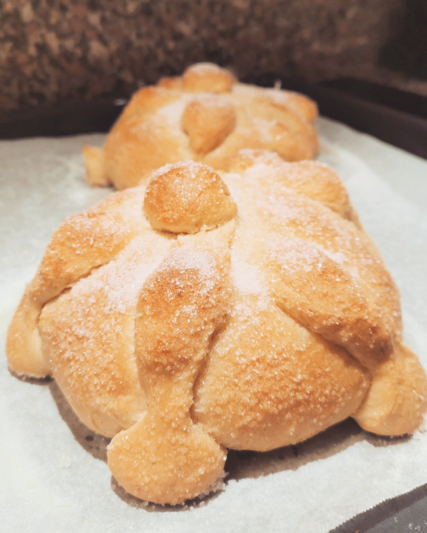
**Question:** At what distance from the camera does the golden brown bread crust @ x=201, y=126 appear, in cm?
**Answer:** 36.6 cm

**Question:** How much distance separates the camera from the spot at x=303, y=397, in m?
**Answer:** 0.261 m

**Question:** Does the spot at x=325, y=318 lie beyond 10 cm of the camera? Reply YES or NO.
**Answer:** YES

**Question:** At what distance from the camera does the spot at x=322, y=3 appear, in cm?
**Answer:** 49.1 cm

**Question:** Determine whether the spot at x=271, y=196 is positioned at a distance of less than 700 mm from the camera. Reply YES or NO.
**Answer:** YES

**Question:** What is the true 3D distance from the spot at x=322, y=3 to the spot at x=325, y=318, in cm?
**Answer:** 31.5 cm

